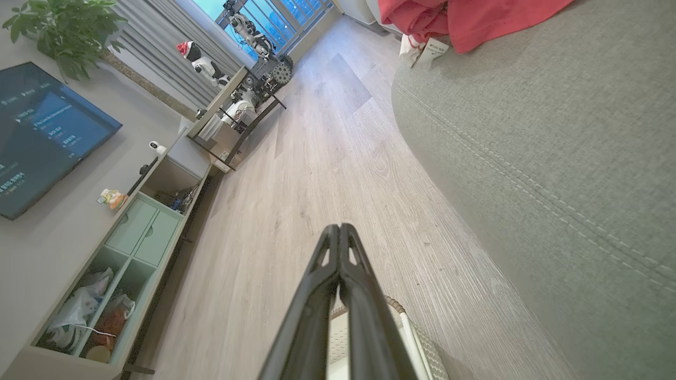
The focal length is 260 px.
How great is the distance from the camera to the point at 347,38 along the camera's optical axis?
90.88 inches

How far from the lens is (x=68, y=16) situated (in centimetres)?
224.6

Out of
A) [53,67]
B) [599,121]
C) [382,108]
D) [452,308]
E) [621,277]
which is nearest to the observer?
[621,277]

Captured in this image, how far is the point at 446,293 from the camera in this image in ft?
1.739

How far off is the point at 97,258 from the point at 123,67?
6.730 feet

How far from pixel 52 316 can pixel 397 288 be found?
1573mm

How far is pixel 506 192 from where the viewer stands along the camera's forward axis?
0.203 meters

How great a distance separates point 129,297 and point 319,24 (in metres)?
3.339

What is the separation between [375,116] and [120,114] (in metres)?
2.496

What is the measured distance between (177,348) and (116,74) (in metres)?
2.823

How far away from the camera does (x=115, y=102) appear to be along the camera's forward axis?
7.933 ft

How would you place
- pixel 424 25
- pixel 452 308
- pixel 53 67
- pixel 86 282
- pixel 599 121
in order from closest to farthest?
1. pixel 599 121
2. pixel 424 25
3. pixel 452 308
4. pixel 86 282
5. pixel 53 67

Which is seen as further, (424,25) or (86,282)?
(86,282)

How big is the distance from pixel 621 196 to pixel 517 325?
381 millimetres

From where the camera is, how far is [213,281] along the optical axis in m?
1.321

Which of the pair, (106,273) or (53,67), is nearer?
(106,273)

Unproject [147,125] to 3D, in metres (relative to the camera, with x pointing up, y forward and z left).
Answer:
(0.640, 2.544, 1.841)

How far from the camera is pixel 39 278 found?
1329 millimetres

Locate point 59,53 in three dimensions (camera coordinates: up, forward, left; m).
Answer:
(1.216, 2.203, 2.437)

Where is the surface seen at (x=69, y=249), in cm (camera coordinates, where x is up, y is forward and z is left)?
(-34.2, 150.5, 156.5)

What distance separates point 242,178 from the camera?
203.6 centimetres

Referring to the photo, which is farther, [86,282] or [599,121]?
[86,282]

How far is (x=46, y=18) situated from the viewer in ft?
7.021
